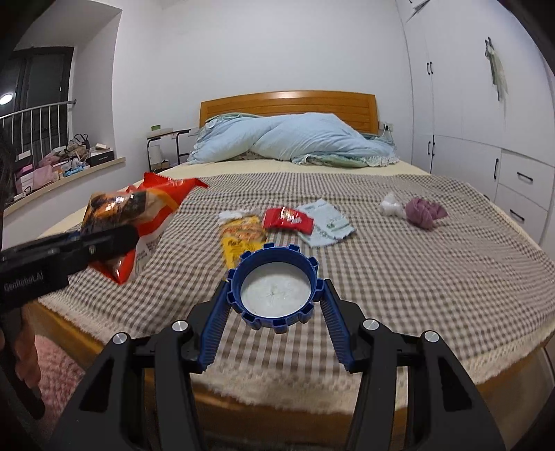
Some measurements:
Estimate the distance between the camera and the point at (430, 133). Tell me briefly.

That's 138.3 centimetres.

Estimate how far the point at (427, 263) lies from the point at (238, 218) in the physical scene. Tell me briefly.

Somewhere around 35.9 centimetres.

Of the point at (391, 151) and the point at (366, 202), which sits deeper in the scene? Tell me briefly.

It would be the point at (391, 151).

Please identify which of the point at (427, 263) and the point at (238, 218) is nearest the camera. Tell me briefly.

The point at (427, 263) sits closer.

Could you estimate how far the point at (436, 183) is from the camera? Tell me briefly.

Looks like 62.5 centimetres.

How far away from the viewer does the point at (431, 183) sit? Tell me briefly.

Close to 64.6 centimetres.

